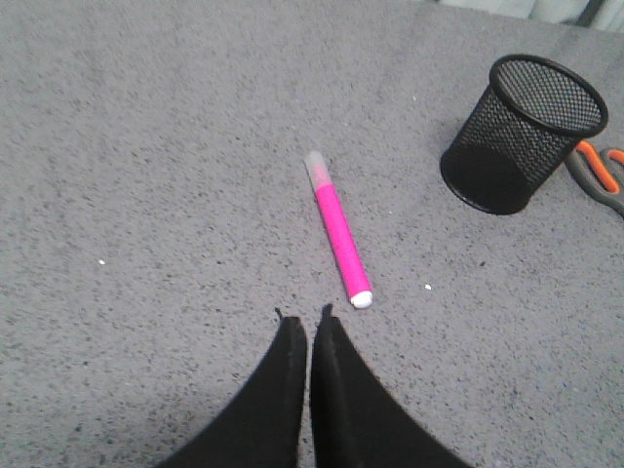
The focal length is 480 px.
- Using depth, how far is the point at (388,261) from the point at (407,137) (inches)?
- Around 5.4 in.
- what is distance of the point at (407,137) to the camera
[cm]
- Around 43.1 cm.
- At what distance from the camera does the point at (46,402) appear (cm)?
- I'd say 24.3 cm.
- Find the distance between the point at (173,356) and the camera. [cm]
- Maybe 27.0 cm.
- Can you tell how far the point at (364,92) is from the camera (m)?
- Depth: 0.458 m.
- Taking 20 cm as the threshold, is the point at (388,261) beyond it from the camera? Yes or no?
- yes
